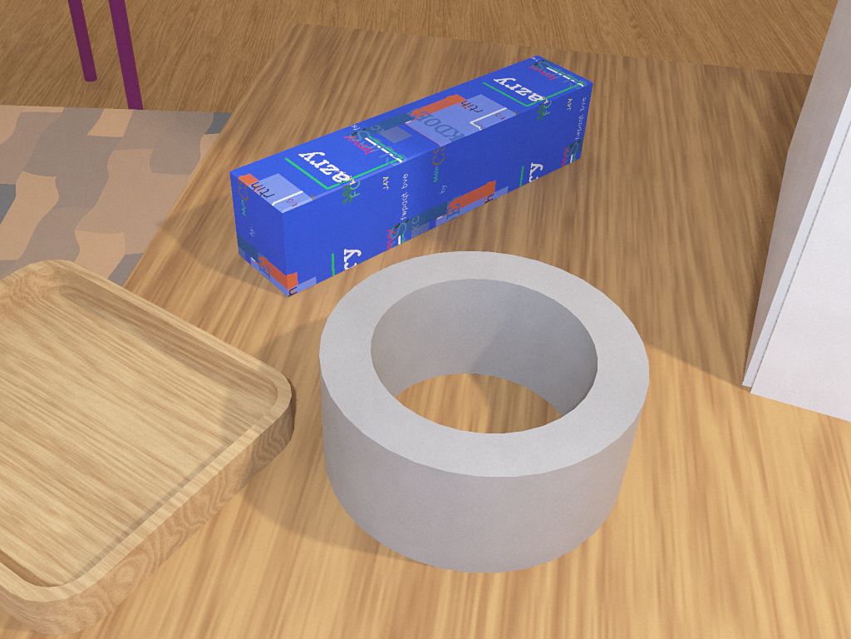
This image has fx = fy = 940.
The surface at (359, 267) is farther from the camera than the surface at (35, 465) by 9.7cm.
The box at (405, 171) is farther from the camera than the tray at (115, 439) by 7.7cm.
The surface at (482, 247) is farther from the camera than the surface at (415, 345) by 8.4cm.
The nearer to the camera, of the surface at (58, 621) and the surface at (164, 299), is the surface at (58, 621).
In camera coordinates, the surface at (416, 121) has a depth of 43.5cm.
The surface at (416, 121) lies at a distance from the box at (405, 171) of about 3.5cm.
